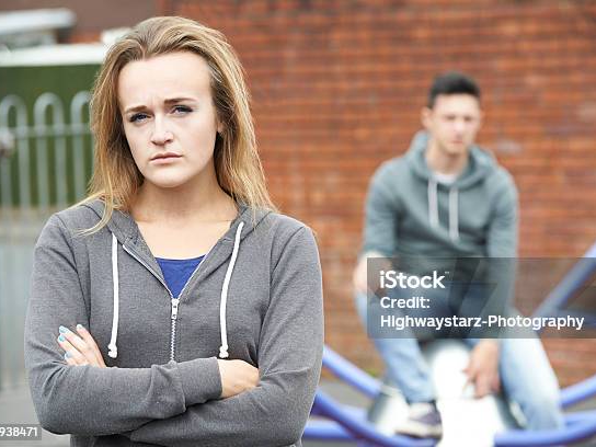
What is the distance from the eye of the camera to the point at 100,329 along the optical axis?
408cm

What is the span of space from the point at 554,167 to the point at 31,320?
8983mm

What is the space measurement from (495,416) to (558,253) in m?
4.39

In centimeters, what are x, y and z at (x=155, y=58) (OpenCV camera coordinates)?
(-25, -29, 417)

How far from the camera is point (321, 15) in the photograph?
44.1 feet

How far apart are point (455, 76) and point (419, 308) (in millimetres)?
1498

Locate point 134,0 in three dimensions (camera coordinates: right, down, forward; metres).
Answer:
(-1.61, -2.19, 23.30)

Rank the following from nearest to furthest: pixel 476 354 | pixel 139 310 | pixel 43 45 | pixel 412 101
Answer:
pixel 139 310, pixel 476 354, pixel 412 101, pixel 43 45

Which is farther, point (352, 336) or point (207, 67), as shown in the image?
point (352, 336)

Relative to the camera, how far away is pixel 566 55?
506 inches

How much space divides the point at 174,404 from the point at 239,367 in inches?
6.4

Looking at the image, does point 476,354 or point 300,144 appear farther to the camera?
point 300,144

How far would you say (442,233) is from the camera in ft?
29.2

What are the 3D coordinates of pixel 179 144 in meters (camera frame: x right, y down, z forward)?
(-0.21, -0.14, 4.15)

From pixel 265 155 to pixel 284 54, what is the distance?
0.67m

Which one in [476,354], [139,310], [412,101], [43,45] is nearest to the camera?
[139,310]

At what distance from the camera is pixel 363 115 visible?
13.5 m

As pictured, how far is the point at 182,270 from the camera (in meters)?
4.13

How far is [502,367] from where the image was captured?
861 cm

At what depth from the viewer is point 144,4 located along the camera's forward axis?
75.8ft

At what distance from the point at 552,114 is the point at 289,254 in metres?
8.85

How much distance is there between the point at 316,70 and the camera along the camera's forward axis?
1355 centimetres
